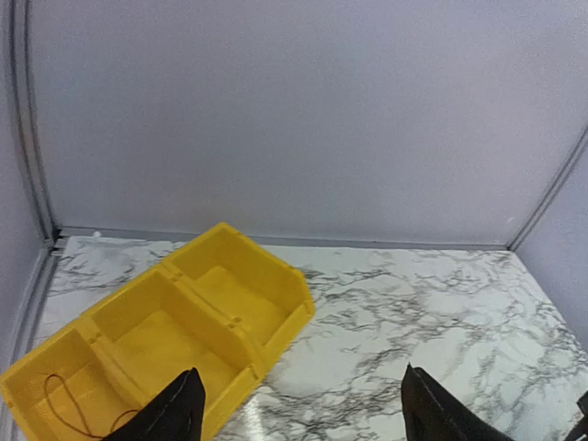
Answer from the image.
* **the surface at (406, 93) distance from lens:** 0.437 m.
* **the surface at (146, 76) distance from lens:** 0.340 m.
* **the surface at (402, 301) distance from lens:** 0.518 m.
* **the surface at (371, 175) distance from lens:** 0.530 m.
